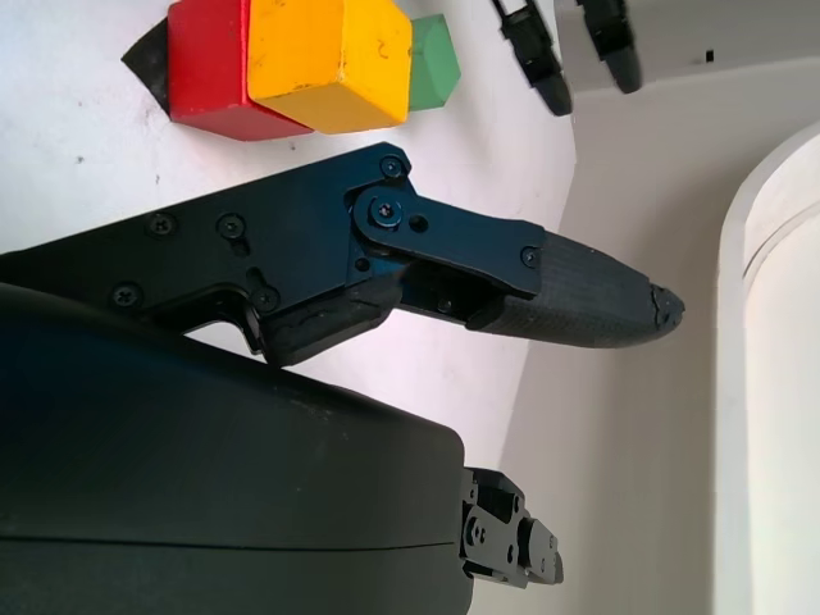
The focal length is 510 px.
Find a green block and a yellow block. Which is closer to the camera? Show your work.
Green block: pixel (437, 73), depth: about 34.2 cm
Yellow block: pixel (328, 60), depth: about 18.0 cm
Depths: 18.0 < 34.2
Closer: yellow block
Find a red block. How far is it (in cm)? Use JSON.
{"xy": [206, 28], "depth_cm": 20.4}
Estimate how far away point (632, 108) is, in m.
1.23
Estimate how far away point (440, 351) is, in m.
0.50
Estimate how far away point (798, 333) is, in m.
0.83
